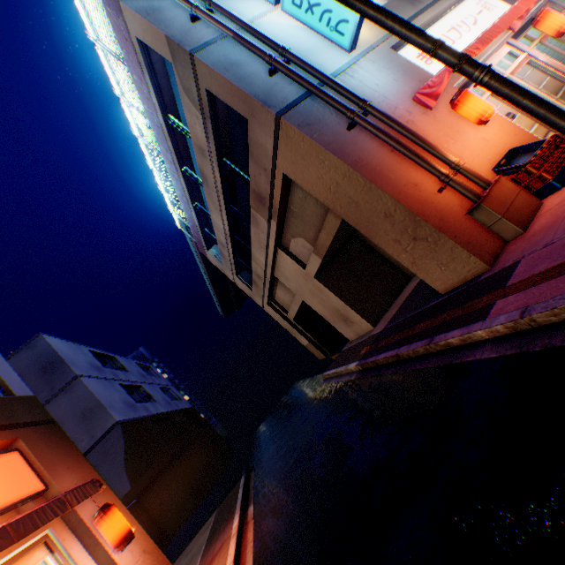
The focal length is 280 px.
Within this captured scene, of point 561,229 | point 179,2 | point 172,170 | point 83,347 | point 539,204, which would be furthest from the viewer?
point 83,347

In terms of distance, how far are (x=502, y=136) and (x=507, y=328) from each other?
236 inches

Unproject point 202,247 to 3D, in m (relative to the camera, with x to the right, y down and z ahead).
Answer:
(-6.07, -2.65, 21.45)

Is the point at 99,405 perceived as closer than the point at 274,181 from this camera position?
No

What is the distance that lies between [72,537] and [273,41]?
12339mm

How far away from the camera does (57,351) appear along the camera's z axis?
45.0 ft

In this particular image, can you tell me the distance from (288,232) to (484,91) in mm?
7408

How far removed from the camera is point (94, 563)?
233 inches

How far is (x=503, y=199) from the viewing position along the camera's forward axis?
5.79 metres

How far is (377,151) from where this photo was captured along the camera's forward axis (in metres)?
6.57

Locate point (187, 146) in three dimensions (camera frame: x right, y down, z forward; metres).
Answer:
(-4.25, -6.11, 12.65)

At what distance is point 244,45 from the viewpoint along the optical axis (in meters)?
7.13

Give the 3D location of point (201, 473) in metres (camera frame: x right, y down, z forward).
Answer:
(-5.35, 12.66, 18.72)

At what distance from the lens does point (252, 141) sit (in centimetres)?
810

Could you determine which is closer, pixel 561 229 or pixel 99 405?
pixel 561 229

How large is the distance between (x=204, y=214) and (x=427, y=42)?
1349 cm

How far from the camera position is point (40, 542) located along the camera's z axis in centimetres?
552

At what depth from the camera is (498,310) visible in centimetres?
418

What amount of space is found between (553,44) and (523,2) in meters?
5.11

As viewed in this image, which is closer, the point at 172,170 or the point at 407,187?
the point at 407,187

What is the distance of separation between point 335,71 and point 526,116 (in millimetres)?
5512

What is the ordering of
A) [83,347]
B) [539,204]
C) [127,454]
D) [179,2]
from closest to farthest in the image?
[539,204]
[179,2]
[127,454]
[83,347]

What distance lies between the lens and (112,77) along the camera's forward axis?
1183cm
